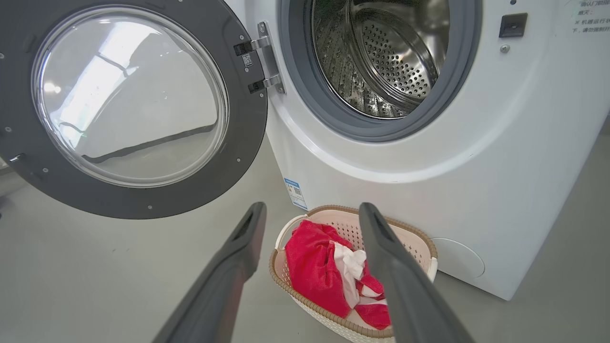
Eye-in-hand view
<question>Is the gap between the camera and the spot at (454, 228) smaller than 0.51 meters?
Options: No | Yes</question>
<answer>Yes</answer>
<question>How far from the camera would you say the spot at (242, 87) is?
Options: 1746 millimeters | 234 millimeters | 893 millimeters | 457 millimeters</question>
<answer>457 millimeters</answer>
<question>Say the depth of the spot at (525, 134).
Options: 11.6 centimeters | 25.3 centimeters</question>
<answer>25.3 centimeters</answer>
